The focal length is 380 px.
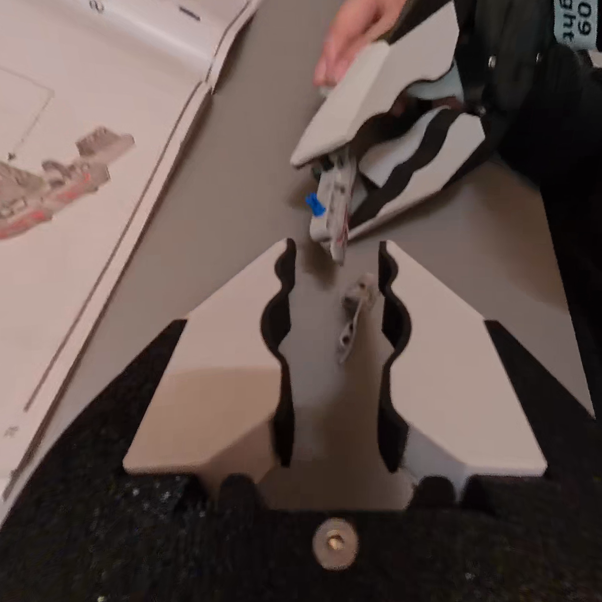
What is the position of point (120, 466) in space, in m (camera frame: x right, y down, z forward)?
(-0.029, 0.027, 0.068)

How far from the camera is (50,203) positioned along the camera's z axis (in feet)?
0.513

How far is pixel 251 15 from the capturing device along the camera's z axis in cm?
24.9

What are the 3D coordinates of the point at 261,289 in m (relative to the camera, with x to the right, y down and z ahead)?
(-0.010, -0.004, 0.108)

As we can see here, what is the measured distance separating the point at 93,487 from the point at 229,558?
28 millimetres

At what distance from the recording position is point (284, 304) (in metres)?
0.105

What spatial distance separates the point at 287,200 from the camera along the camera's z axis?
206 millimetres

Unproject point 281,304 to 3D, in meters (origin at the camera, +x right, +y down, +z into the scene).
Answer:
(-0.004, 0.000, 0.104)

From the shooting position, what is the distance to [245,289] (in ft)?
0.354

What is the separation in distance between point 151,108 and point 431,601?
0.663 feet

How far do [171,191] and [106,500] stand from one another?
148 mm

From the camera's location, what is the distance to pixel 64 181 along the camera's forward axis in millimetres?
160

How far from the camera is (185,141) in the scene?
0.605ft

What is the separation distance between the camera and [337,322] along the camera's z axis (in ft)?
0.622

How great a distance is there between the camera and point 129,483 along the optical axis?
6.5 centimetres
